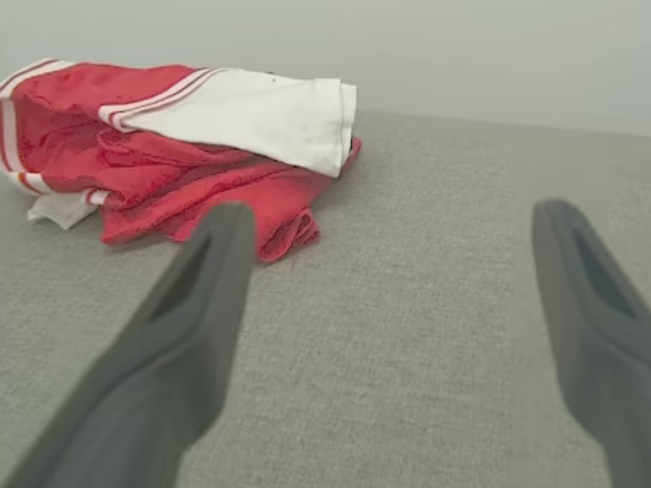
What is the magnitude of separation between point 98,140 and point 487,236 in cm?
22.0

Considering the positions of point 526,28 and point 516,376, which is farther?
point 526,28

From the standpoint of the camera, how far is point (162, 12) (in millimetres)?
735

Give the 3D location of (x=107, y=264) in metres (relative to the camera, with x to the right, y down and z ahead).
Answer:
(-0.108, 0.009, 0.371)

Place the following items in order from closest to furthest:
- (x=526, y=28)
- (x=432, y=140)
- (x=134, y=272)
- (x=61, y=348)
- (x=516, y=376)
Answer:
(x=516, y=376) → (x=61, y=348) → (x=134, y=272) → (x=432, y=140) → (x=526, y=28)

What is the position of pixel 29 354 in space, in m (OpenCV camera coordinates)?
(-0.124, 0.046, 0.321)

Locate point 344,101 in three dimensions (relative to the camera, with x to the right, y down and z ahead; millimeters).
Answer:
(10, -79, 388)

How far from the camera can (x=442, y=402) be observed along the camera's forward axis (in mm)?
273

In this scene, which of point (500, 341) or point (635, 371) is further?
point (500, 341)

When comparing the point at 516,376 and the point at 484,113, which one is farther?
the point at 484,113

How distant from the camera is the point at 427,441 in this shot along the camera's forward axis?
0.854ft

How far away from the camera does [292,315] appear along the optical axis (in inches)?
12.67

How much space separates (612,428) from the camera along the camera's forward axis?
7.4cm

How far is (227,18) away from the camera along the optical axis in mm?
716

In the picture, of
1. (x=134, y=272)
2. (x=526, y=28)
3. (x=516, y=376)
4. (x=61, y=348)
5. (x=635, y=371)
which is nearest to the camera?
(x=635, y=371)

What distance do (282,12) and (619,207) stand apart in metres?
0.431

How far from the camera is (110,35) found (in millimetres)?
768

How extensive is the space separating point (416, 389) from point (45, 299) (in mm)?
185

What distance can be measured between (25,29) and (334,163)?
57.5 centimetres

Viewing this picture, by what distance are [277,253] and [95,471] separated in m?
0.285

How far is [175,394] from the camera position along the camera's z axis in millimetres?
81

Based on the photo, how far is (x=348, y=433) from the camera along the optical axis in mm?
266

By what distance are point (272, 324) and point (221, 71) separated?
0.192 metres
